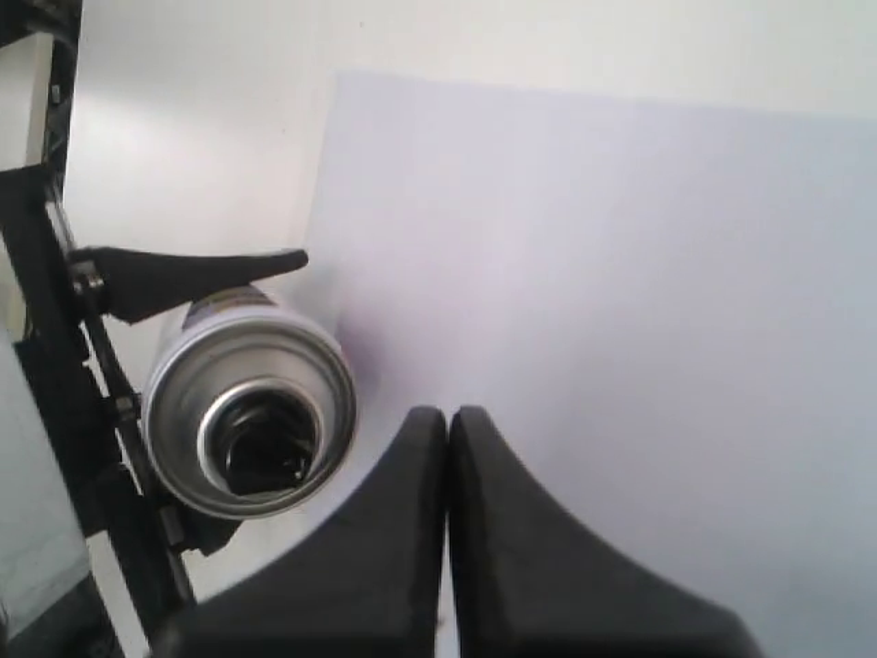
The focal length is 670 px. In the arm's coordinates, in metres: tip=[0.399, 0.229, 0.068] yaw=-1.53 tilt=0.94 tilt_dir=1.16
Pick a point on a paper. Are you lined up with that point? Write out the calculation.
Paper: pixel (640, 280)
Spot straight below the gripper: (697, 435)
Offset right in the image ≈ -0.018 m
Offset up in the image ≈ 0.041 m
Image right, in the arm's axes = (cos(yaw), sin(yaw)) = (cos(-1.53), sin(-1.53)) = (0.041, -0.999)
Image up, in the arm's axes = (-sin(yaw), cos(yaw)) = (0.999, 0.041)
Move = offset right × image right + offset up × image up = -0.018 × (0.041, -0.999) + 0.041 × (0.999, 0.041) = (0.040, 0.020) m
Goal = tip + move = (0.399, 0.229) + (0.040, 0.020) = (0.439, 0.249) m
Length of the move = √(0.040² + 0.020²) = 0.045 m
Lined up (within 0.02 m)? 0.045 ≥ 0.02, so no
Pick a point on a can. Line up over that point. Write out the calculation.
Can: pixel (251, 391)
Spot straight below the gripper: (697, 435)
Offset right in the image ≈ -0.111 m
Offset up in the image ≈ 0.004 m
Image right, in the arm's axes = (cos(yaw), sin(yaw)) = (cos(-1.53), sin(-1.53)) = (0.041, -0.999)
Image up, in the arm's axes = (-sin(yaw), cos(yaw)) = (0.999, 0.041)
Move = offset right × image right + offset up × image up = -0.111 × (0.041, -0.999) + 0.004 × (0.999, 0.041) = (-0.001, 0.111) m
Goal = tip + move = (0.399, 0.229) + (-0.001, 0.111) = (0.398, 0.340) m
Length of the move = √((-0.001)² + 0.111²) = 0.111 m
Lined up before the move (within 0.02 m)? 0.111 ≥ 0.02, so no
